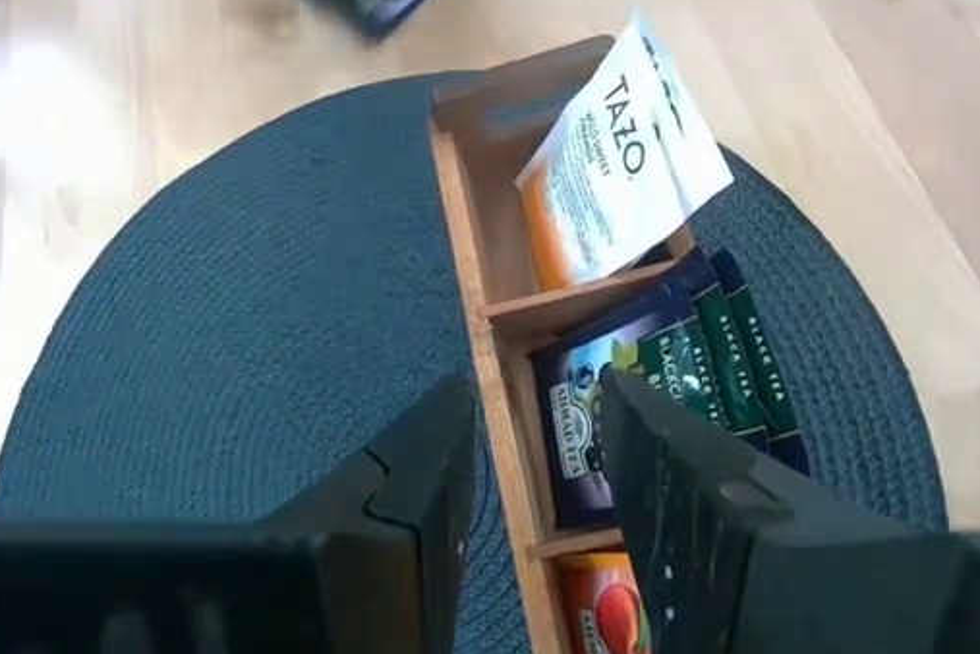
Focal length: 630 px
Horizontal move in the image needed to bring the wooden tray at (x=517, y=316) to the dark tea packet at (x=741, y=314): right.
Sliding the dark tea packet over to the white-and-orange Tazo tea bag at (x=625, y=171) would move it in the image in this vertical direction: up.
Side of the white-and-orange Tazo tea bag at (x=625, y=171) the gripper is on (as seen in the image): left
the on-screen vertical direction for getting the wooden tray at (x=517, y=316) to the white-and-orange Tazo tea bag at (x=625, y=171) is up
